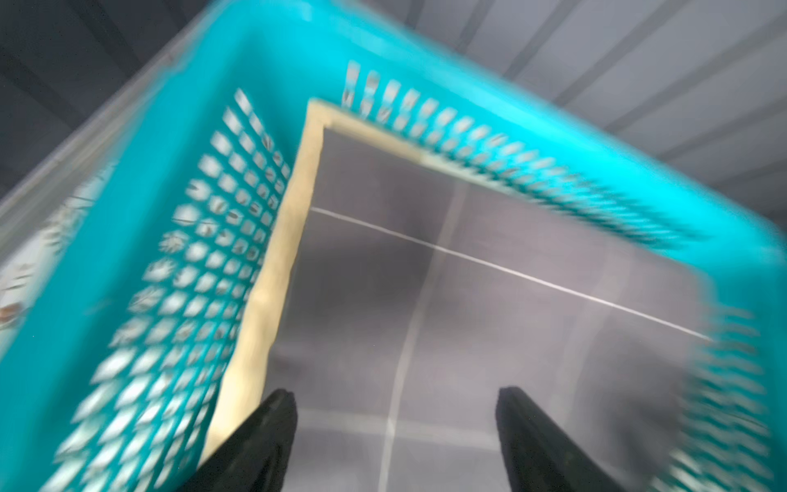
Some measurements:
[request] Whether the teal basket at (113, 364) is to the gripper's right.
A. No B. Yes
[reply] A. No
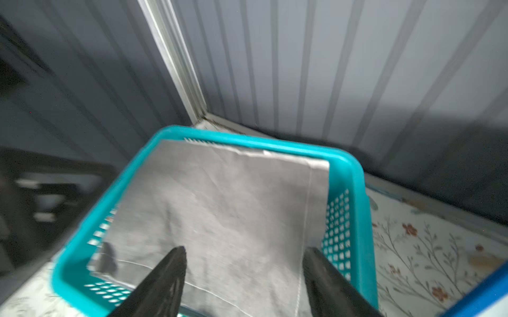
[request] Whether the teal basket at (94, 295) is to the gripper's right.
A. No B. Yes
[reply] A. No
